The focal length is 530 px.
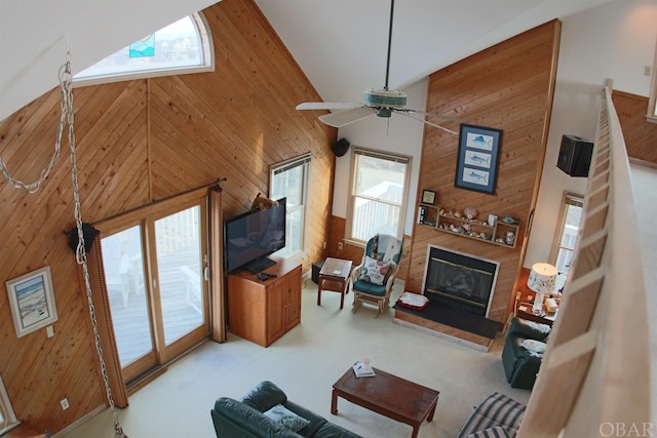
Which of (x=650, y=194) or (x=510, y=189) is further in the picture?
(x=510, y=189)

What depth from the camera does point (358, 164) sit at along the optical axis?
8.41 m

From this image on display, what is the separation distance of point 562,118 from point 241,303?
459 cm

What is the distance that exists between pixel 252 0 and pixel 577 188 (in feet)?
15.0

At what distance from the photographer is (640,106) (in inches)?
235

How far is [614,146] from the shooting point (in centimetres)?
223

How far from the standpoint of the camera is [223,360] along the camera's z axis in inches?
249

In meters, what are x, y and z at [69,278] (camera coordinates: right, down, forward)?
(-2.29, 0.53, 4.69)

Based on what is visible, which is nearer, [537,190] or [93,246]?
[93,246]

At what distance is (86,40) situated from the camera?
3.03 metres

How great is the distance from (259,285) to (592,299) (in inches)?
222

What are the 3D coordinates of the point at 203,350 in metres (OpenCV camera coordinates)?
(-1.52, 1.60, 6.47)

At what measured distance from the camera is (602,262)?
3.51 ft

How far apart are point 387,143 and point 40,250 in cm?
504

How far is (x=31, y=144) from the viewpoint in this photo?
4086 mm

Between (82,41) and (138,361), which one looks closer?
(82,41)

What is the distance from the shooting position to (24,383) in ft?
14.7

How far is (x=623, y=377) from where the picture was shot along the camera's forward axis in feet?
1.80

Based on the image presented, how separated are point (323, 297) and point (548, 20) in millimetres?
4701

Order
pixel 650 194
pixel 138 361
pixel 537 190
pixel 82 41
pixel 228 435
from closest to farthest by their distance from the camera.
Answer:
pixel 82 41 → pixel 650 194 → pixel 228 435 → pixel 138 361 → pixel 537 190

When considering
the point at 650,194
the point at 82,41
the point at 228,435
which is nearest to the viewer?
the point at 82,41

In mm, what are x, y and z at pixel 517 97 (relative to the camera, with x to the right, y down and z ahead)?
(2268, -1451, 6348)

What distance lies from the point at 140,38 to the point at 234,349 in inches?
164
